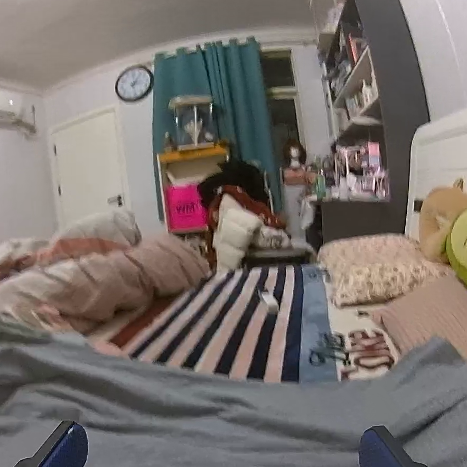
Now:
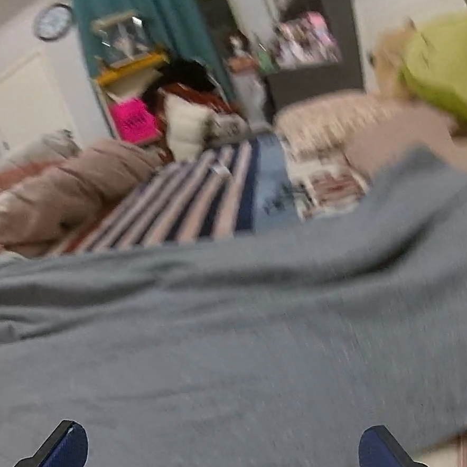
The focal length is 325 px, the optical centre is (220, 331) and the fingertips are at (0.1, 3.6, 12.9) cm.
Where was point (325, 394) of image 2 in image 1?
out of view
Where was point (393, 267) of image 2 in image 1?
[409, 443]
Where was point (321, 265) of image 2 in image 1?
[356, 435]
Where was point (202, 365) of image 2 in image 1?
out of view
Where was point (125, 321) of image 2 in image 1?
[193, 442]
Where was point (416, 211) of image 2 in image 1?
[431, 402]
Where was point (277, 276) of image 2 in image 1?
[322, 436]
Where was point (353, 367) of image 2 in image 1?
out of view
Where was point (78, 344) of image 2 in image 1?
[151, 450]
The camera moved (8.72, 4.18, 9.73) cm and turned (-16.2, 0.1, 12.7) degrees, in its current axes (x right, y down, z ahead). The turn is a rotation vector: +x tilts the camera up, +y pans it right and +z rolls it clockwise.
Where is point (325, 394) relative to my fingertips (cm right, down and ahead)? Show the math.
Same point in image 1: out of view, so can't triangulate
Depth ≈ 20.1 cm
Right of the camera ≈ 6.8 cm
Down from the camera ≈ 4.1 cm
From the fingertips = (right, down, depth) − fingertips = (6.8, 4.1, 20.1) − (0.1, 3.6, 12.9) = (6.7, 0.5, 7.2) cm
Between the fingers? no
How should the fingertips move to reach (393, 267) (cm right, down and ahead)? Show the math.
Same point in image 1: (409, 443)
Lens distortion: too large to triangulate
Depth ≈ 24.5 cm
Right of the camera ≈ 14.7 cm
Down from the camera ≈ -5.5 cm
From the fingertips = (right, down, depth) − fingertips = (14.7, -5.5, 24.5) − (0.1, 3.6, 12.9) = (14.6, -9.1, 11.6) cm
Between the fingers? no
